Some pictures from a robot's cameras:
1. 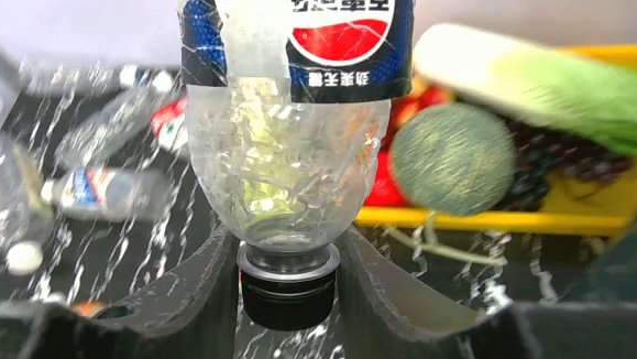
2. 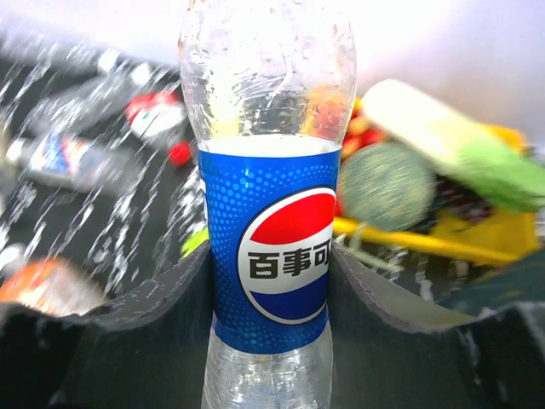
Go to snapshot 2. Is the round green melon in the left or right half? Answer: right
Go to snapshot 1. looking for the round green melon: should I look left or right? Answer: right
